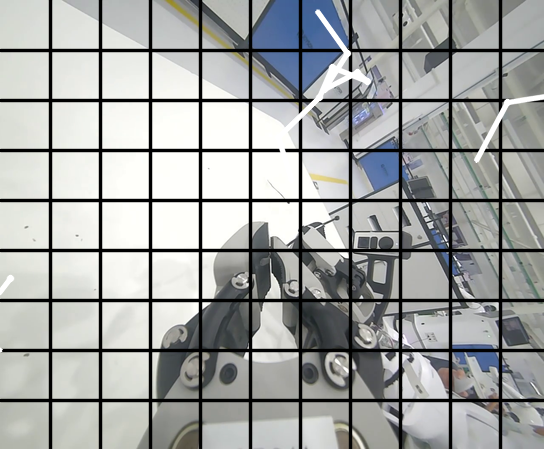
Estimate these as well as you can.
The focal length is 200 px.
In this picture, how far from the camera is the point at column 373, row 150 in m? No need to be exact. 3.50 m
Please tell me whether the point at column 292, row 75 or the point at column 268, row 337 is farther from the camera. The point at column 292, row 75
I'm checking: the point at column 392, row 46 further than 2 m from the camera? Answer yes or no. Yes
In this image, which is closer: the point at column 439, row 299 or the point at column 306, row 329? The point at column 306, row 329
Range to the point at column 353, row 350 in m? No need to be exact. 0.07 m
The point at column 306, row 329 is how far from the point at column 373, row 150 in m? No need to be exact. 4.23 m
